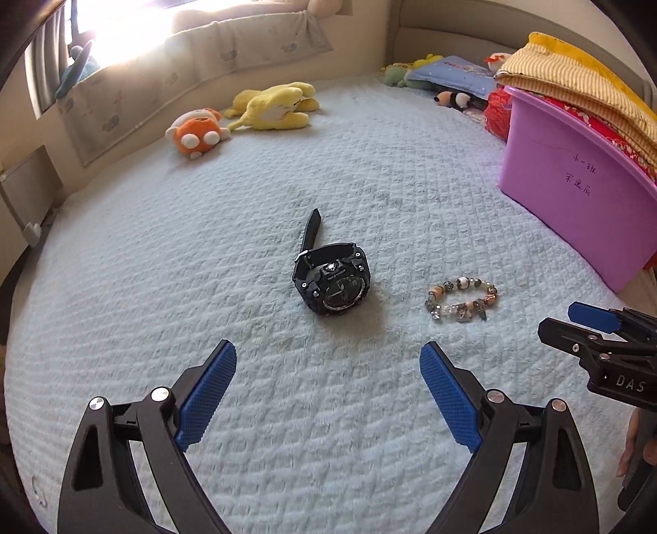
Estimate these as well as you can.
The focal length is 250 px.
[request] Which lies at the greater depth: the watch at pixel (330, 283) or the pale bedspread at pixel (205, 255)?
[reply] the pale bedspread
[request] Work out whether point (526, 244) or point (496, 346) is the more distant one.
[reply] point (526, 244)
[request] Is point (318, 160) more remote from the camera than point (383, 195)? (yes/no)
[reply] yes
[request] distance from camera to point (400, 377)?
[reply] about 0.183m
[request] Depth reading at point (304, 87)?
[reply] about 0.558m
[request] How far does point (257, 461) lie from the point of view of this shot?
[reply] about 0.145m
